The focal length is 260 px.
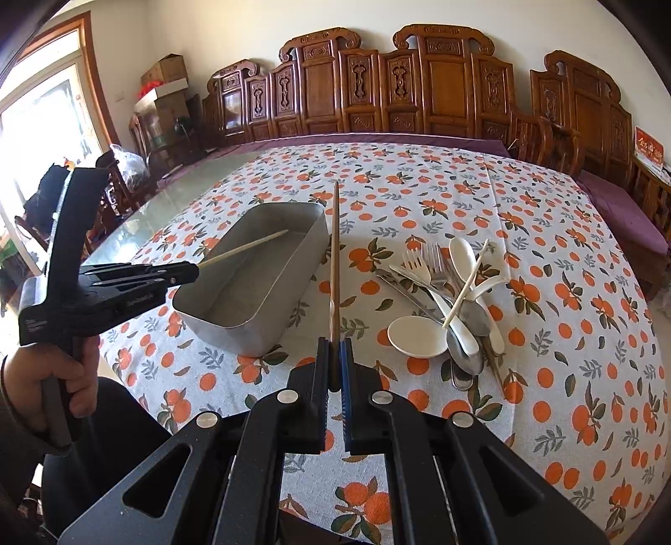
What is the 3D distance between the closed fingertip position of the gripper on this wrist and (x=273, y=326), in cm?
12.9

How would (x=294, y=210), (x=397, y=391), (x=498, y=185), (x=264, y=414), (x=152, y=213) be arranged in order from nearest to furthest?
(x=264, y=414) < (x=397, y=391) < (x=294, y=210) < (x=498, y=185) < (x=152, y=213)

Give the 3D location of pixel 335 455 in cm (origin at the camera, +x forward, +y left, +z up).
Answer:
(17.1, -0.1, -13.6)

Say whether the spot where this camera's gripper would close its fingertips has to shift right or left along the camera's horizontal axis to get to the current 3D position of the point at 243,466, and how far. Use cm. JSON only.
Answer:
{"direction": "left", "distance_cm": 2.2}

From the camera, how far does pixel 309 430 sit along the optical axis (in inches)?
2.65

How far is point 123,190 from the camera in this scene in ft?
3.686

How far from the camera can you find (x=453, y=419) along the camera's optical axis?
0.064 metres

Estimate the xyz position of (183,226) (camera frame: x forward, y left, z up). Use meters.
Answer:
(0.500, 0.337, 0.127)

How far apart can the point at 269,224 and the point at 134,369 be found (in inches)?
11.56

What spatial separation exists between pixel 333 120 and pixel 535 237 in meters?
1.318

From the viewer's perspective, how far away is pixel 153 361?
0.256 m

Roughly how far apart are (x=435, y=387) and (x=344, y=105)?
1461mm

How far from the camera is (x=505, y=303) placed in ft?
0.790

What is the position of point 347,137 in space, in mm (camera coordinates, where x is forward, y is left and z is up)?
(1158, -70, 733)

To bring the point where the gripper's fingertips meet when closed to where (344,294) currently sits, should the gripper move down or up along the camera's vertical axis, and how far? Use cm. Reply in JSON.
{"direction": "up", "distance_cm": 2.3}

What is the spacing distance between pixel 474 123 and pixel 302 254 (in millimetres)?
1246

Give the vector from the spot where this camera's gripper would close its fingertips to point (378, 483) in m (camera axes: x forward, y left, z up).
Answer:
(0.020, -0.033, -0.114)

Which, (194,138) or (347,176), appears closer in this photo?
(347,176)

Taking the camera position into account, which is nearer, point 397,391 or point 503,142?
point 397,391

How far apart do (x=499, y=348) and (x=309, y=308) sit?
20.3 centimetres

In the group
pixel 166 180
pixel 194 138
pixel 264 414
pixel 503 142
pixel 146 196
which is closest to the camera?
pixel 264 414

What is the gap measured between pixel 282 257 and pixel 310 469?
0.266 meters

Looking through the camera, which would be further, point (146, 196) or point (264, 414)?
point (146, 196)

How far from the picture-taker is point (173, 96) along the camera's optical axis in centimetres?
132.4

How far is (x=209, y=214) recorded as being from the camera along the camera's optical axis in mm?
511

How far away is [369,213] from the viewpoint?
401 mm

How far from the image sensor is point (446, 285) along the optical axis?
274 mm
